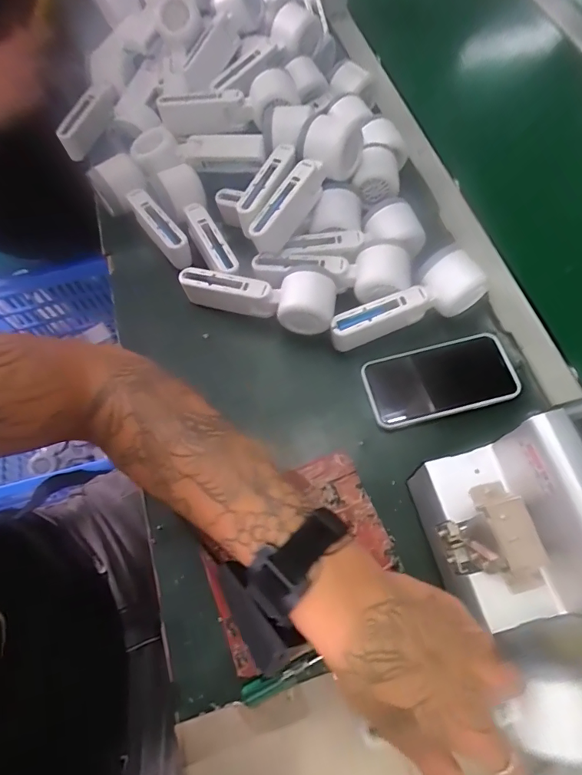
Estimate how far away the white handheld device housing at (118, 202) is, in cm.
50.7
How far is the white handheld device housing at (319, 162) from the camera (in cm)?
46.4
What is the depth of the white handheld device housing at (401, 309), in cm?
45.3
